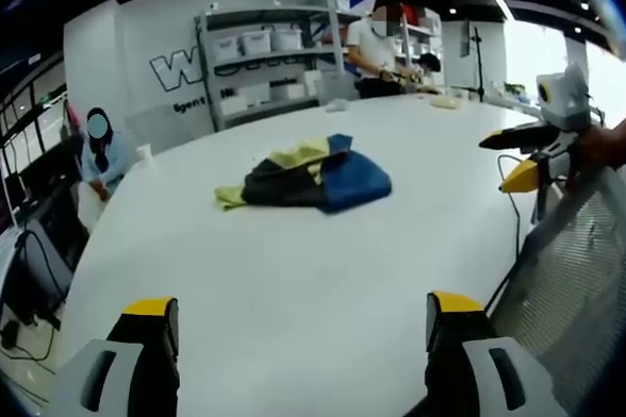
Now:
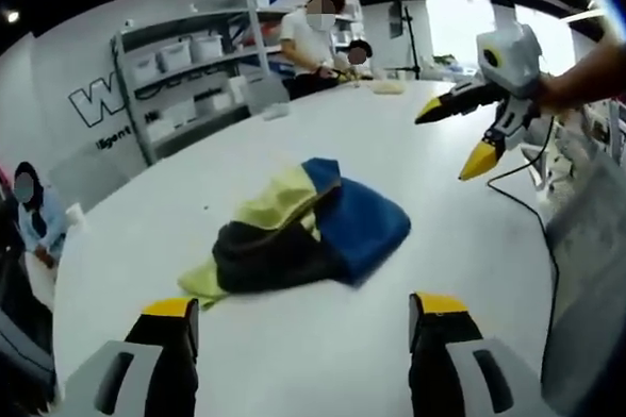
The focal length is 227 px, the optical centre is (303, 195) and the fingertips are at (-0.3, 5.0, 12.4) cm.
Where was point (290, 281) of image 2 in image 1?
[287, 202]
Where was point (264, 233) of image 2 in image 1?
[282, 168]
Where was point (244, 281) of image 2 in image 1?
[258, 195]
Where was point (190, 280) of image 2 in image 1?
[223, 191]
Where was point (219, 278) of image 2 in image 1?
[243, 193]
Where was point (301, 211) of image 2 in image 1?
[311, 161]
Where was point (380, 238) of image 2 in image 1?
[359, 190]
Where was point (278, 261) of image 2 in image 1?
[283, 188]
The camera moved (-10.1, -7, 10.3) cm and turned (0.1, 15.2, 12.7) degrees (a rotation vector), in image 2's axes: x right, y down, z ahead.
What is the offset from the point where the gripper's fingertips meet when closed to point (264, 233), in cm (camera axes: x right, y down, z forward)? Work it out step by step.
Same point in image 1: (282, 168)
Lens distortion: small
Corrected for the turn = (282, 168) rotated by (-0.1, -15.2, -12.7) degrees = (213, 179)
Parallax in y = 179 - 233 = -54 px
Pixels from centre = 179 - 195 = -16 px
Depth = (focal length * move down - pixels from centre * move ahead) / parallax = (227 * (-7) - (-16) * 10.3) / (-54) = (-1589 - (-164.8)) / (-54) = -1424.2 / (-54) = 26.4 cm
Right of the camera: about -4.7 cm
Down from the camera: about 4.5 cm
From the fingertips = (right, down, depth) - fingertips = (-4.7, 4.5, 26.4) - (-0.3, 5.0, 12.4) = (-4.4, -0.5, 14.0) cm
Is that point where the fingertips would close? no
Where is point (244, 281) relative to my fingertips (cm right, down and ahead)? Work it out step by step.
Same point in image 1: (258, 195)
Lens distortion: too large to triangulate
Estimated depth: about 24.0 cm
Right of the camera: about -6.8 cm
Down from the camera: about 9.8 cm
From the fingertips = (right, down, depth) - fingertips = (-6.8, 9.8, 24.0) - (-0.3, 5.0, 12.4) = (-6.5, 4.8, 11.6) cm
Is that point where the fingertips would close? no
